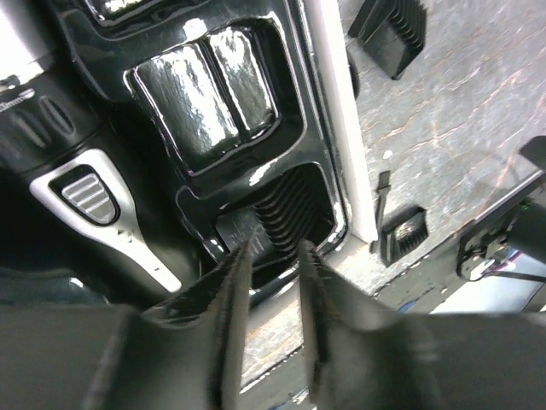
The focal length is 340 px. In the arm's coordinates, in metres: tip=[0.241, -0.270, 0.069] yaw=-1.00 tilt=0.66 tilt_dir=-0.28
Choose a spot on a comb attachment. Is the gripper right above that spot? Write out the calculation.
Comb attachment: at (290, 206)
Going straight down, the gripper lands at: (260, 234)
Error right in the image ~ 0.014 m
Error up in the image ~ 0.013 m
Image right, in the arm's axes = (cos(yaw), sin(yaw)) = (cos(-1.00), sin(-1.00)) = (0.540, -0.841)
Image up, in the arm's axes = (-sin(yaw), cos(yaw)) = (0.841, 0.540)
Move = error right * image right + error up * image up = 0.014 * (0.540, -0.841) + 0.013 * (0.841, 0.540) = (0.018, -0.005) m
New position = tip + move = (0.241, -0.270) + (0.018, -0.005) = (0.259, -0.275) m
Length of the move = sqrt(0.018**2 + (-0.005)**2) = 0.019 m
Lined up (within 0.02 m)? 0.019 < 0.02, so yes
